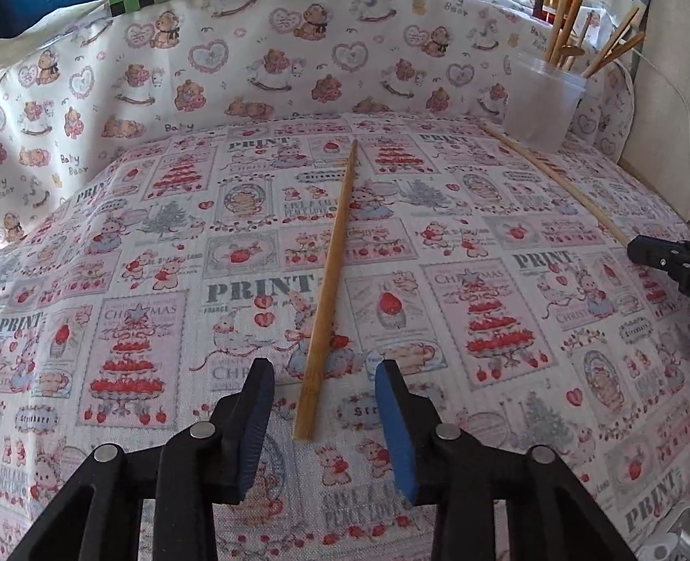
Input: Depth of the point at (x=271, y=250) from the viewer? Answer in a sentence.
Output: Looking through the camera, the point at (x=271, y=250) is about 17.8 cm away.
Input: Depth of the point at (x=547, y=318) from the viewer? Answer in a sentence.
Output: Looking through the camera, the point at (x=547, y=318) is about 15.6 cm away.
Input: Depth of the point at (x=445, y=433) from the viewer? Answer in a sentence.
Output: Looking through the camera, the point at (x=445, y=433) is about 7.5 cm away.
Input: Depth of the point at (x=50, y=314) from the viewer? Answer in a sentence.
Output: Looking through the camera, the point at (x=50, y=314) is about 14.0 cm away.
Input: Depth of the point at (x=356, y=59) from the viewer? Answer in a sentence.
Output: Looking through the camera, the point at (x=356, y=59) is about 27.1 cm away.
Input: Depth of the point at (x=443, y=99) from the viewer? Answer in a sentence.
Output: Looking through the camera, the point at (x=443, y=99) is about 33.0 cm away.
